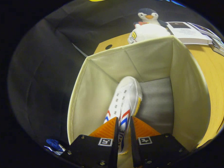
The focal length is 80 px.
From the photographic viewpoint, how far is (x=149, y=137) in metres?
0.059

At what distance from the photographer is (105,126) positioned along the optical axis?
0.104 m

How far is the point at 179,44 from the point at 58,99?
0.816 metres

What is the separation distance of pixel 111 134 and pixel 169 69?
0.209 meters

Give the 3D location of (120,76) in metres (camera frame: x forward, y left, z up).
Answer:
(0.236, -0.026, 0.026)

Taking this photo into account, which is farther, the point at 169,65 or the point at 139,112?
the point at 139,112

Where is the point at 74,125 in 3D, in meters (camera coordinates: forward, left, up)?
(0.126, 0.078, -0.091)

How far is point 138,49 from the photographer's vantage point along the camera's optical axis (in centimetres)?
12.9

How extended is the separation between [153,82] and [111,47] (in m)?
0.409

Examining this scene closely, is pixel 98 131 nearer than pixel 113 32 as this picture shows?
Yes

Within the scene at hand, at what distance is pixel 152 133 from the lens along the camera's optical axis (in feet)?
0.233

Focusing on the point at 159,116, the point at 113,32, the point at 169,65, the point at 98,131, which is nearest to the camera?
the point at 98,131

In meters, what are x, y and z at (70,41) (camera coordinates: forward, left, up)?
(0.667, 0.482, 0.538)

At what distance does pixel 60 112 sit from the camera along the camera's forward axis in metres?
0.567

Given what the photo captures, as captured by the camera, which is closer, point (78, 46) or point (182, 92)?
point (182, 92)

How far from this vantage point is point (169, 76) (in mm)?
193

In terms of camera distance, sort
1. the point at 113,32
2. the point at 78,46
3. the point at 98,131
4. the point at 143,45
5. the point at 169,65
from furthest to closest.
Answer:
the point at 78,46, the point at 113,32, the point at 169,65, the point at 143,45, the point at 98,131

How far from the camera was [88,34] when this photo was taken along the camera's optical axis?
1.962ft

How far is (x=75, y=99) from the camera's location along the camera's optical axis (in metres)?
0.143

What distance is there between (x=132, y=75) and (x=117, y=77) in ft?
0.167

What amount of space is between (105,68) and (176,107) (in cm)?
21.9

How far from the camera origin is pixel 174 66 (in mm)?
129

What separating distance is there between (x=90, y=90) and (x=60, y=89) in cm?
62.2
